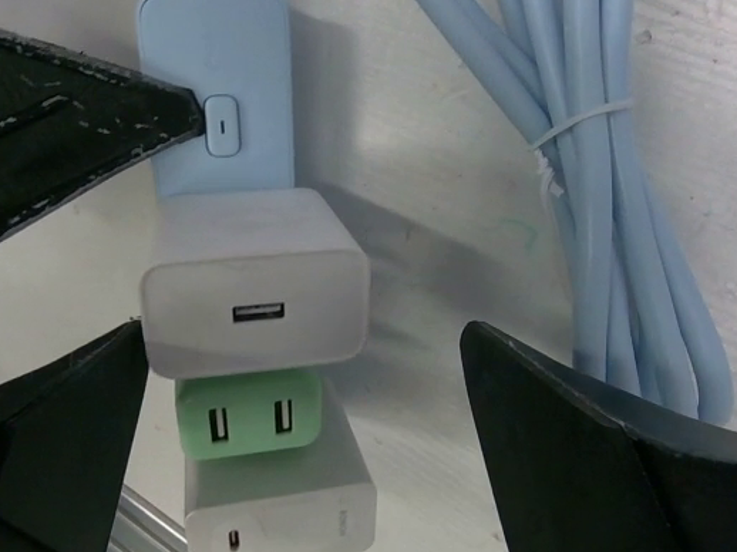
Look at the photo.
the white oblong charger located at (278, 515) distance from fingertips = 5.3 centimetres.
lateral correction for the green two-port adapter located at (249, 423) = Left.
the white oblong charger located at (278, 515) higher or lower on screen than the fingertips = Lower.
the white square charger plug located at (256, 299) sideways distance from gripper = 1.1 centimetres to the left.
